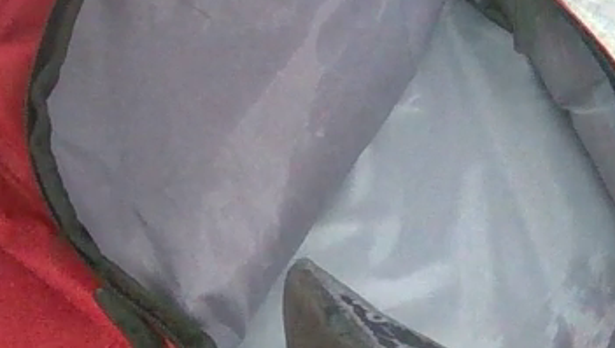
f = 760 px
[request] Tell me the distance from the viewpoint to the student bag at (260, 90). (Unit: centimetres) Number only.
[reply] 32.8
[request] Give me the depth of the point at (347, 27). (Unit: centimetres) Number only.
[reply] 34.1
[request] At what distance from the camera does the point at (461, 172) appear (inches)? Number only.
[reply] 15.2
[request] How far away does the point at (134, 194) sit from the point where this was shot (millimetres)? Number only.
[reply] 307
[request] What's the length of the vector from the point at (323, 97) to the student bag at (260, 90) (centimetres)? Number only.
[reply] 2.8
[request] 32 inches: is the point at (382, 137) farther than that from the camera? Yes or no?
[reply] no
